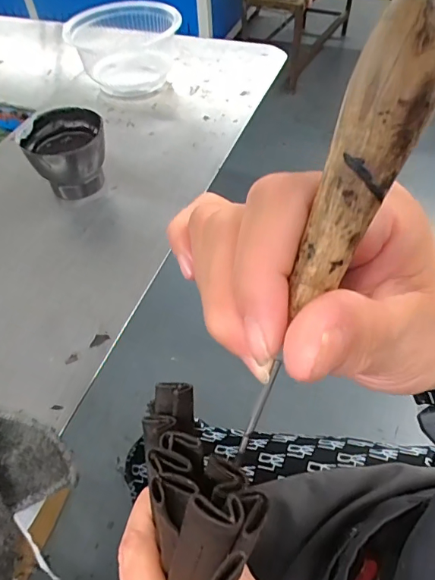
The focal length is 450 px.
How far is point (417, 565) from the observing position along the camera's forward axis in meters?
0.250

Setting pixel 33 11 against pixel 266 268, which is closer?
pixel 266 268

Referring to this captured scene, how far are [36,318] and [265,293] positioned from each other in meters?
0.220

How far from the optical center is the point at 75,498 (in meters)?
1.064

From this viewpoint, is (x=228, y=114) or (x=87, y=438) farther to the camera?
(x=87, y=438)

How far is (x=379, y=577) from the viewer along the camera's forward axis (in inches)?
13.23

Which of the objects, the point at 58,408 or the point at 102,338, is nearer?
the point at 58,408

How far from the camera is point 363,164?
0.321 ft

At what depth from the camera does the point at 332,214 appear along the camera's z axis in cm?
10.5

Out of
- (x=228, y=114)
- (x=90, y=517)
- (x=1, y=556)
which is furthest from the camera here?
(x=90, y=517)

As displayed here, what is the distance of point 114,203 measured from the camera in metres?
0.362

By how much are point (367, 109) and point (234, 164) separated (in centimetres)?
168.2

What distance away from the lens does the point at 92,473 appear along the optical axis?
3.659ft

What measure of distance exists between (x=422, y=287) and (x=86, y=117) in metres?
0.309

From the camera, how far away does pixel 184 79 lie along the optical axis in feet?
1.554

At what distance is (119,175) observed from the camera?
37.7 cm

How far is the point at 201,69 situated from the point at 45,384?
0.385 metres

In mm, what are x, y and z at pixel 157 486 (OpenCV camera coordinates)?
(-19, 62, 143)

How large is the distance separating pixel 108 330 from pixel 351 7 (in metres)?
2.415

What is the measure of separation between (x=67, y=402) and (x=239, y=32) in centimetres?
203.4

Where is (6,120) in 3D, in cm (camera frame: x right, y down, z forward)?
(-22.2, -17.9, 46.9)

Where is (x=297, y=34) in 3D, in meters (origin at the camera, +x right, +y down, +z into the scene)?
(0.341, -1.084, 1.874)

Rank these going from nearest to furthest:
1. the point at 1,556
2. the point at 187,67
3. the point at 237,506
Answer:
the point at 237,506 < the point at 1,556 < the point at 187,67
